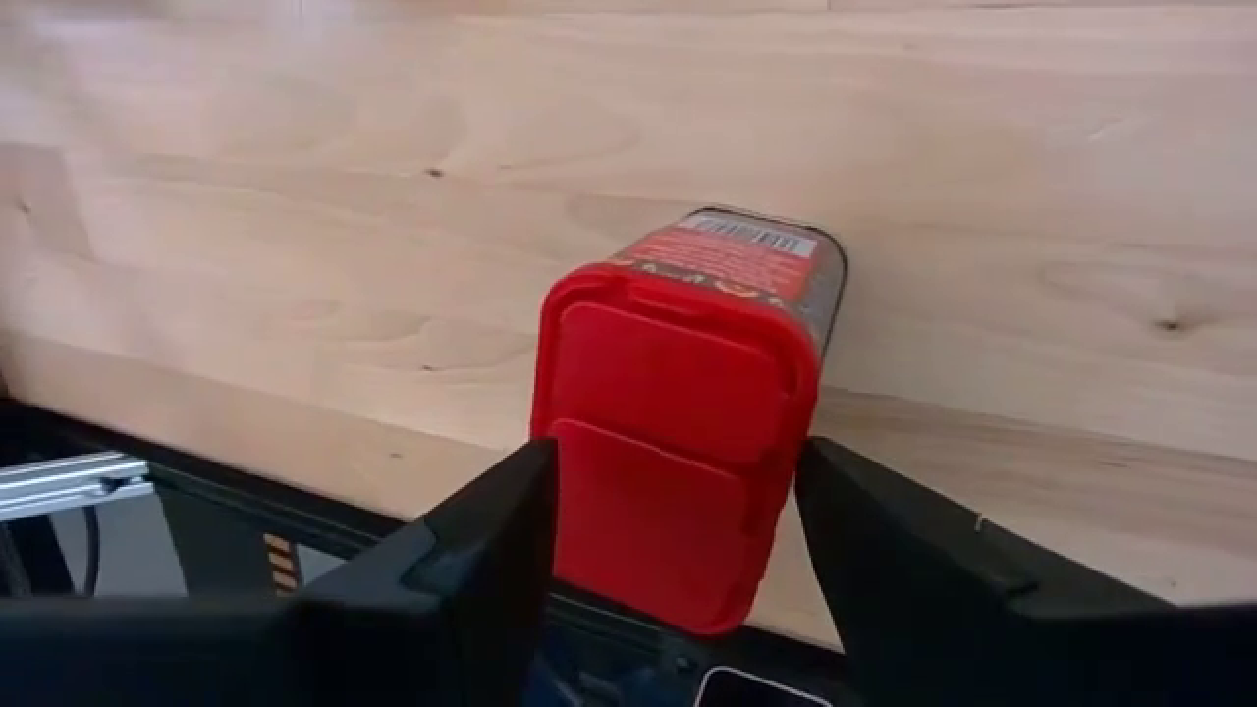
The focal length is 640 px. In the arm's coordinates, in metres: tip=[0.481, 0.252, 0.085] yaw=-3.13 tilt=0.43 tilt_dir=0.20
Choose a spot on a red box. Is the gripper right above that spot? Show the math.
Red box: at (676, 433)
Spot straight below the gripper: (690, 460)
Error right in the picture: about -0.002 m
Error up in the picture: about 0.006 m
Picture right, in the arm's axes = (cos(yaw), sin(yaw)) = (cos(-3.13), sin(-3.13)) = (-1.000, -0.012)
Picture up, in the arm's axes = (-sin(yaw), cos(yaw)) = (0.012, -1.000)
Move = error right * picture right + error up * picture up = -0.002 * (-1.000, -0.012) + 0.006 * (0.012, -1.000) = (0.002, -0.006) m
New position = tip + move = (0.481, 0.252) + (0.002, -0.006) = (0.483, 0.246) m
Length of the move = sqrt(0.002^2 + (-0.006)^2) = 0.006 m
Lined up (within 0.02 m)? 0.006 < 0.02, so yes
